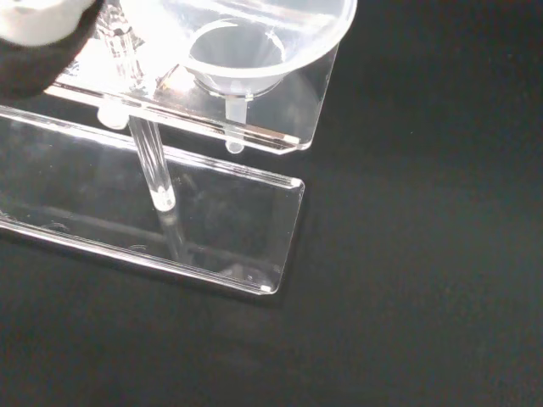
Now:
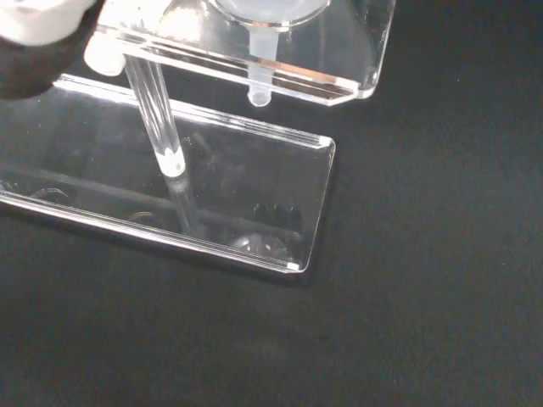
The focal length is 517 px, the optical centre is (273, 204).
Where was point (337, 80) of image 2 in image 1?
[284, 136]
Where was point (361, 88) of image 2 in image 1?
[301, 142]
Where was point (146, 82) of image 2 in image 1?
[144, 131]
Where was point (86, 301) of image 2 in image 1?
[86, 317]
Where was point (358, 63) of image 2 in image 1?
[301, 124]
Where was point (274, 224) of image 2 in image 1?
[251, 252]
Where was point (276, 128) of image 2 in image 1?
[254, 171]
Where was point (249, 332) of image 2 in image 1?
[226, 346]
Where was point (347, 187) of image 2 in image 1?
[314, 222]
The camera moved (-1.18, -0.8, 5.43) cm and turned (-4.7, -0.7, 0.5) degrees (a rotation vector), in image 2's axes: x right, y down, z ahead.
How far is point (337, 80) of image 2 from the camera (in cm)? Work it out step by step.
Same point in image 1: (284, 136)
Lens distortion: small
Without the rotation = (284, 136) rotated by (4.7, 0.7, -0.5) degrees = (290, 92)
Parallax in x = 290 - 337 = -47 px
Pixels from centre = 290 - 273 = 17 px
Depth = (focal length * move right - pixels from centre * move ahead) / parallax = (517 * (-1.18) - 17 * 5.43) / (-47) = (-610.06 - 92.31) / (-47) = -702.37 / (-47) = 14.9 cm
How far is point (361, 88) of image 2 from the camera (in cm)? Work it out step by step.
Same point in image 1: (301, 142)
Lens distortion: small
Without the rotation = (301, 142) rotated by (4.7, 0.7, -0.5) degrees = (307, 98)
Parallax in x = 307 - 361 = -54 px
Pixels from centre = 307 - 273 = 34 px
Depth = (focal length * move right - pixels from centre * move ahead) / parallax = (517 * (-1.18) - 34 * 5.43) / (-54) = (-610.06 - 184.62) / (-54) = -794.68 / (-54) = 14.7 cm
